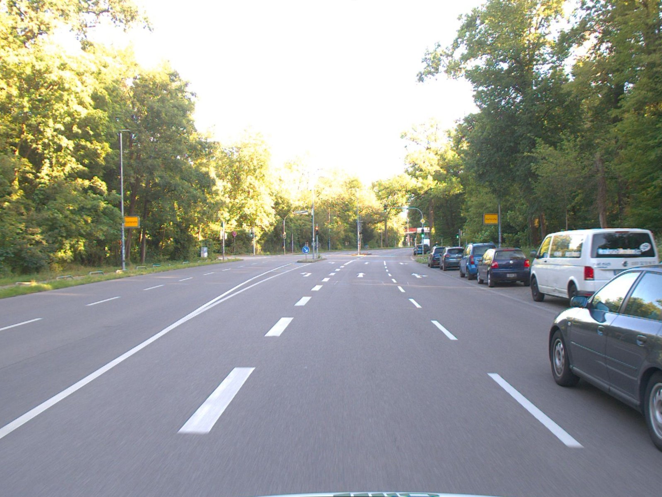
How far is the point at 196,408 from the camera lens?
6364 mm

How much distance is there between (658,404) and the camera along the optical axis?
530cm

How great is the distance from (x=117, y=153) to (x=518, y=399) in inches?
1714

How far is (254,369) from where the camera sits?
8.45 metres

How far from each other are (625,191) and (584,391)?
3271 cm

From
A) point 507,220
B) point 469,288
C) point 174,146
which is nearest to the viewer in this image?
point 469,288

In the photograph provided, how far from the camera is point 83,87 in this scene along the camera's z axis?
3628 centimetres

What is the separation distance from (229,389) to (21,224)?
30.3 meters

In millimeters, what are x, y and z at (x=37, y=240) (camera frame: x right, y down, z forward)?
(-14134, -397, 32575)

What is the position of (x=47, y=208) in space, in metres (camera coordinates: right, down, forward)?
(-15.37, -2.07, 36.75)

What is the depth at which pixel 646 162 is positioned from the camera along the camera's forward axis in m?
29.8

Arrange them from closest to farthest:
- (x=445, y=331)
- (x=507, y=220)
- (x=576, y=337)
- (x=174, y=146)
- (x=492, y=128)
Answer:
(x=576, y=337) < (x=445, y=331) < (x=492, y=128) < (x=174, y=146) < (x=507, y=220)

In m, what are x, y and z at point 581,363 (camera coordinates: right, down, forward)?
(2.67, 1.17, 7.07)

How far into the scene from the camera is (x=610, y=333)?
20.5 ft

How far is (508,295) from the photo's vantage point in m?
21.3

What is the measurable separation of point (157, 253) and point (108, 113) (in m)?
26.3

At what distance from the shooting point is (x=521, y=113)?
127 ft

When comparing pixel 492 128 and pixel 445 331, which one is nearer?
pixel 445 331

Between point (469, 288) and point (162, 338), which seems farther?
point (469, 288)

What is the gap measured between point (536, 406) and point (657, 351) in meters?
1.64

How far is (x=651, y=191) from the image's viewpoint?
1163 inches

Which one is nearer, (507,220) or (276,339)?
(276,339)

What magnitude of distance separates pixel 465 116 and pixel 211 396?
42952 millimetres
